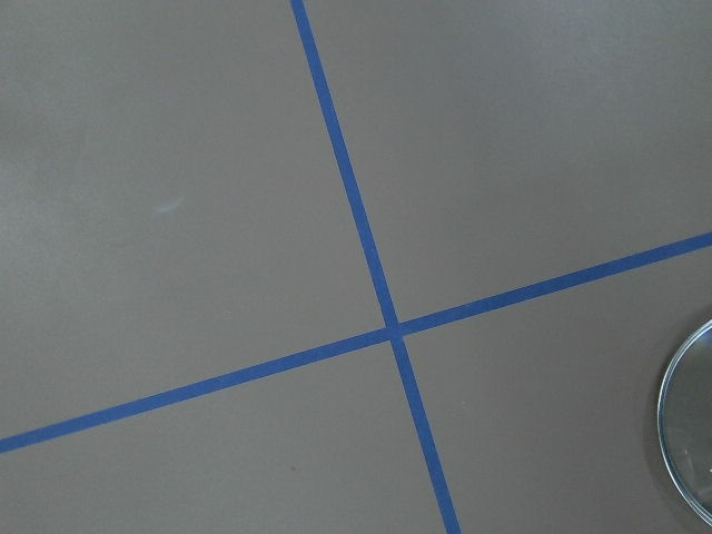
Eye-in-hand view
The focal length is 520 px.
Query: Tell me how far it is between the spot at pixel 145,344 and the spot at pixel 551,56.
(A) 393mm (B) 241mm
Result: (A)
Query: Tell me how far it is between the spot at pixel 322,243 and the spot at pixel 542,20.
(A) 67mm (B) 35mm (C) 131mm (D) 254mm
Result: (D)
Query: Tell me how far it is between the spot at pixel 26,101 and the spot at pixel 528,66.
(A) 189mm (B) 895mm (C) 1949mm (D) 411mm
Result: (D)
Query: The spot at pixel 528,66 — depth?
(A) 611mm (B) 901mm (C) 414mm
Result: (C)
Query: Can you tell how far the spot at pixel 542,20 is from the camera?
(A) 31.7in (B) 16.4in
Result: (B)
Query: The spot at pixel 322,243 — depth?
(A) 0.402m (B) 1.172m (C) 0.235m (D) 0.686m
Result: (A)
